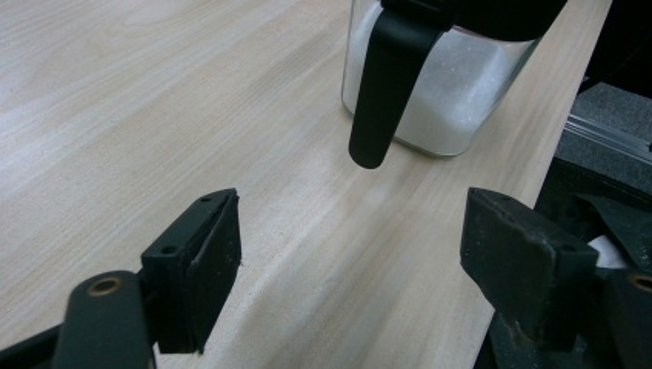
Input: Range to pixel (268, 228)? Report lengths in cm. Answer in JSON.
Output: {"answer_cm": 14.1}
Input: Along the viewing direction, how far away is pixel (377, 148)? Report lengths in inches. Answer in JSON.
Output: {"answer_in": 5.2}
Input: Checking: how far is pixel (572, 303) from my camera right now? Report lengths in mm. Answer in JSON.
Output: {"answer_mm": 64}
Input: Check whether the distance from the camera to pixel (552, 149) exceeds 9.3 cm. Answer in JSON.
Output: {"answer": true}
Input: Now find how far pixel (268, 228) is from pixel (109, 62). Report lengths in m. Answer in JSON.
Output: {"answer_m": 0.142}
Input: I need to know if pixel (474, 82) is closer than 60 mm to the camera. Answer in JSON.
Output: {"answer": false}
